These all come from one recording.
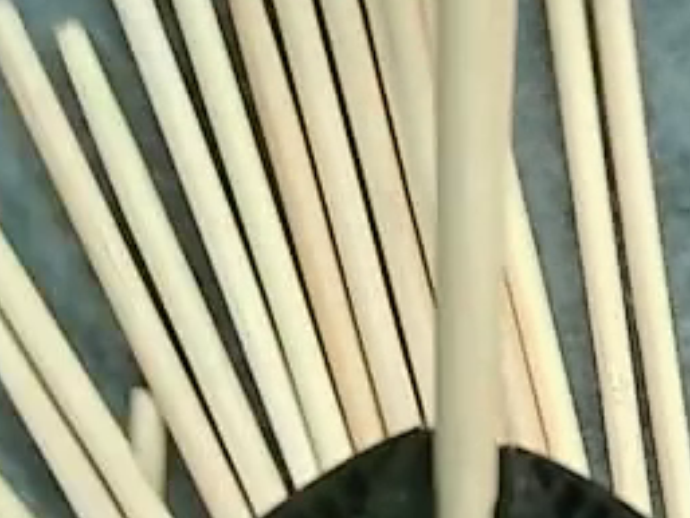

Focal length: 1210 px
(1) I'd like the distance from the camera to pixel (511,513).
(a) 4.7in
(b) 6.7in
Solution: (a)
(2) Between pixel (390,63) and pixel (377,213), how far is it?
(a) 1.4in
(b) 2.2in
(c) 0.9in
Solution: (c)
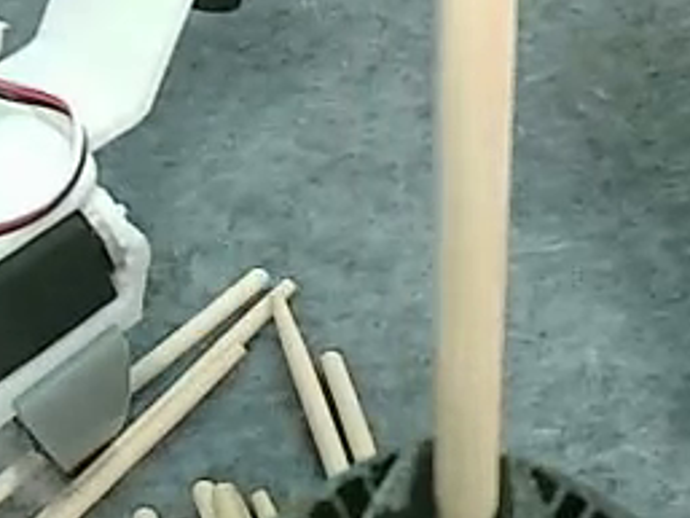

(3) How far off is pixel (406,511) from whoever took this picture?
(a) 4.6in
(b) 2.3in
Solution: (a)
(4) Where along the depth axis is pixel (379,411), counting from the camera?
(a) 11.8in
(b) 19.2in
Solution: (a)
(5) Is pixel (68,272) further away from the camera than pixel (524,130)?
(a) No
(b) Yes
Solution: (a)
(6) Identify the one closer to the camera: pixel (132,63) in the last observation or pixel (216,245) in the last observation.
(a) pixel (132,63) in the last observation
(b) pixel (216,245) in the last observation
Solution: (a)
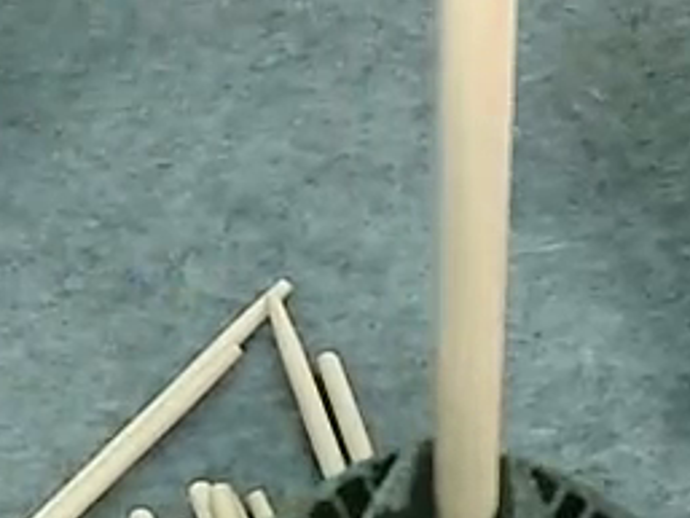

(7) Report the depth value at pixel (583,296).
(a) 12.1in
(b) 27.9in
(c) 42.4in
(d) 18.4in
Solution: (a)
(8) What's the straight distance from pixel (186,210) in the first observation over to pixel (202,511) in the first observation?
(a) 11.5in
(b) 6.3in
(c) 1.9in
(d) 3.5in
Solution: (c)
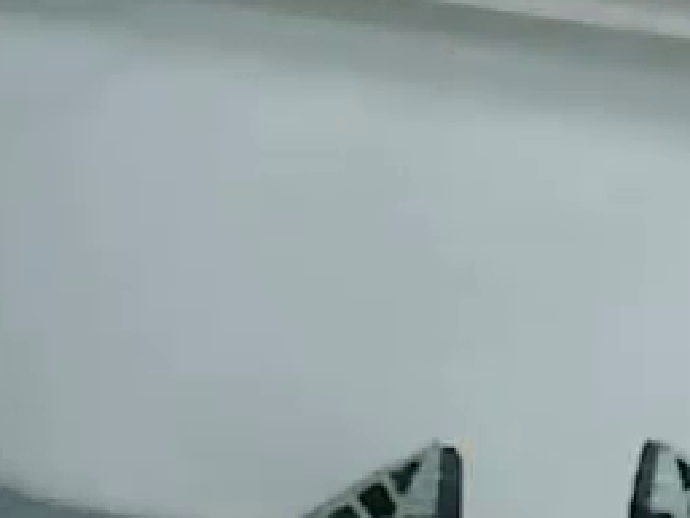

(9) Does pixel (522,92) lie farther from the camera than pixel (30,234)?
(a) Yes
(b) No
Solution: (b)
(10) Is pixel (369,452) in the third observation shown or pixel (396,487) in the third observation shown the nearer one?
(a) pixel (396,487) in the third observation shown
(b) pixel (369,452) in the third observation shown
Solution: (a)
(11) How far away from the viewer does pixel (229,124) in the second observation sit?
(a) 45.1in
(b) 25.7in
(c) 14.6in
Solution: (c)
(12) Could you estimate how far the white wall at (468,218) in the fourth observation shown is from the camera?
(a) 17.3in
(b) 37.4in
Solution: (a)
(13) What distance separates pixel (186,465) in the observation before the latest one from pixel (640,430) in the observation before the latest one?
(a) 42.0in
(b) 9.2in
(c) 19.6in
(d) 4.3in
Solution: (d)
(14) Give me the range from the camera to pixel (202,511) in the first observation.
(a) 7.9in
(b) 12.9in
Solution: (a)
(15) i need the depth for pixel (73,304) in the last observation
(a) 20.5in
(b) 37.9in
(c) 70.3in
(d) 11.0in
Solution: (a)
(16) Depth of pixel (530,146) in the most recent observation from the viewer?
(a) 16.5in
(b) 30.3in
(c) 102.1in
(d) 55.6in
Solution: (a)
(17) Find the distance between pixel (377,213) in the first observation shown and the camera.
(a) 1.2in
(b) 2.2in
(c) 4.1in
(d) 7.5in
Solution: (d)
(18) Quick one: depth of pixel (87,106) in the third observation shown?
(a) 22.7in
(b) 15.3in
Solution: (b)
